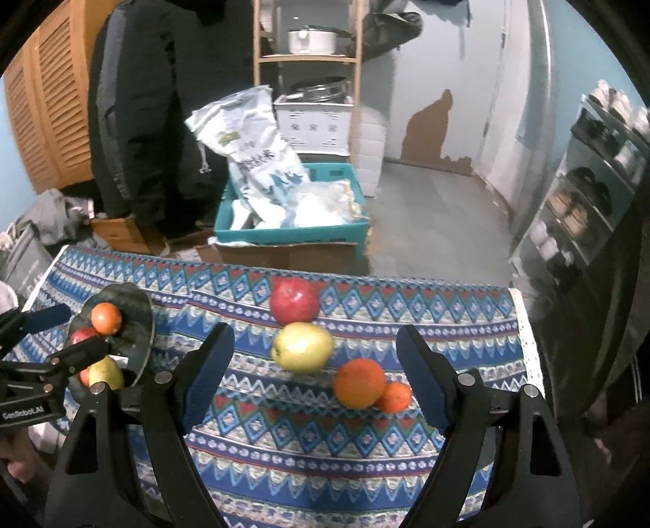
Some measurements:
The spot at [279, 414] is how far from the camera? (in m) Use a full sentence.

The camera's distance to the spot at [279, 414] comes out to 0.284 m.

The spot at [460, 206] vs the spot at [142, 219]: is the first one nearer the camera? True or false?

false

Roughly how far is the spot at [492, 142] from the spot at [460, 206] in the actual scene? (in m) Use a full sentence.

The spot at [460, 206] lies at a distance from the spot at [492, 142] of about 0.603 m.

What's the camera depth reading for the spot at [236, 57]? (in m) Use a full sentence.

The spot at [236, 57] appears at a camera distance of 0.522 m.

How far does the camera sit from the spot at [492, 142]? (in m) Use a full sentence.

In camera coordinates, the spot at [492, 142] has a depth of 1.211 m.

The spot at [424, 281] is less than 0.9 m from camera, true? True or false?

true

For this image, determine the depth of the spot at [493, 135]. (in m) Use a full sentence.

The estimated depth of the spot at [493, 135] from the camera is 1.179 m.

